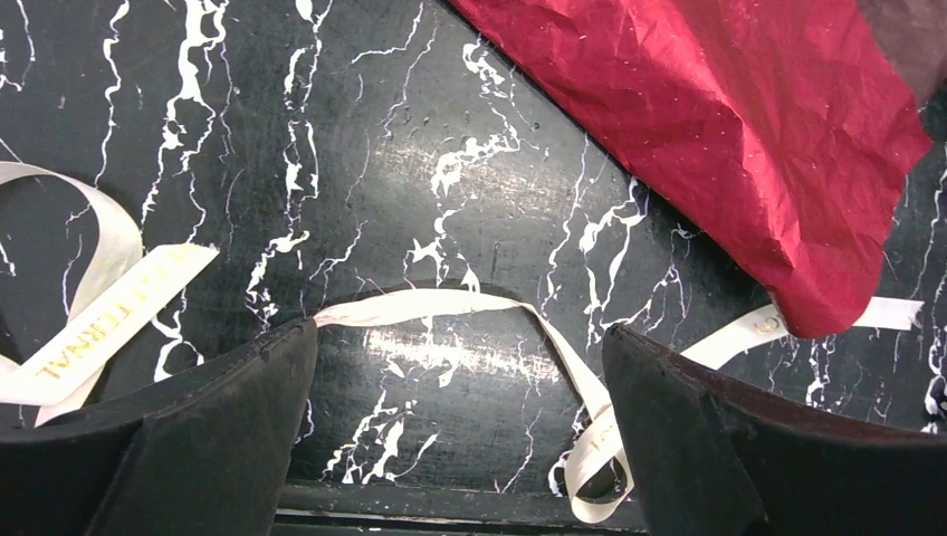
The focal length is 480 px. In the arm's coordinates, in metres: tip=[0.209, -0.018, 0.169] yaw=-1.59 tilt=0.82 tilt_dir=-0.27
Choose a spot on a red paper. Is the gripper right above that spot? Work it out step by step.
Red paper: at (740, 97)
Spot straight below the gripper: (396, 281)
Offset right in the image ≈ 0.197 m
Offset up in the image ≈ 0.110 m
Image right, in the arm's axes = (cos(yaw), sin(yaw)) = (cos(-1.59), sin(-1.59)) = (-0.019, -1.000)
Image up, in the arm's axes = (-sin(yaw), cos(yaw)) = (1.000, -0.019)
Move = offset right × image right + offset up × image up = 0.197 × (-0.019, -1.000) + 0.110 × (1.000, -0.019) = (0.106, -0.199) m
New position = tip + move = (0.209, -0.018) + (0.106, -0.199) = (0.315, -0.217) m
Length of the move = √(0.106² + (-0.199)²) = 0.225 m
Lined up (within 0.02 m)? 0.225 ≥ 0.02, so no
